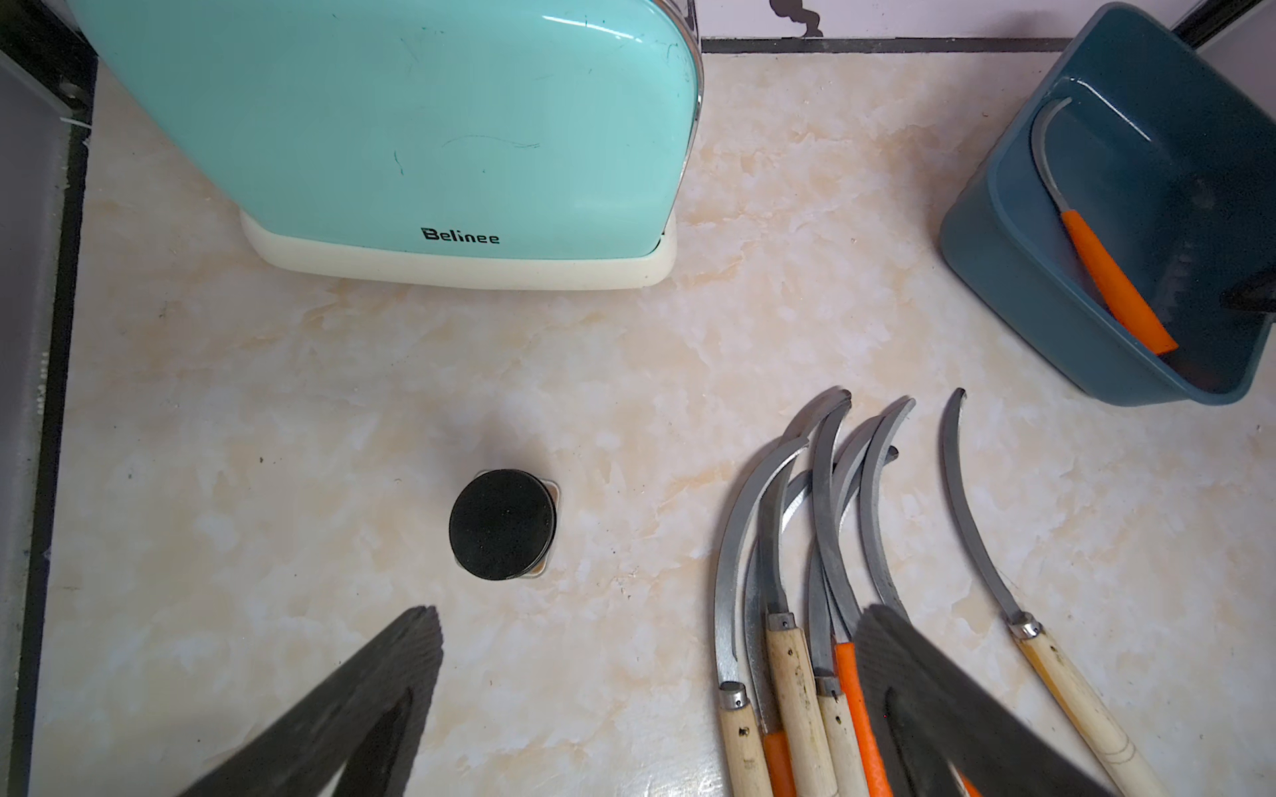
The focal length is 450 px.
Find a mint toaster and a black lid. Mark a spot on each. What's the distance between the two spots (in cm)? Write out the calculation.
Mint toaster: pixel (462, 145), depth ≈ 20.0 cm
Black lid: pixel (502, 521), depth ≈ 18.3 cm
Difference in the image plane ≈ 15.5 cm
Depth difference = 20.0 − 18.3 = 1.7 cm
Total distance = √(difference in the image plane² + depth difference²) = √(15.5² + 1.7²) = 15.6 cm
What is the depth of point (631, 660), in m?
0.272
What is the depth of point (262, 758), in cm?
6.1
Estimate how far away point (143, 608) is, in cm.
23.6
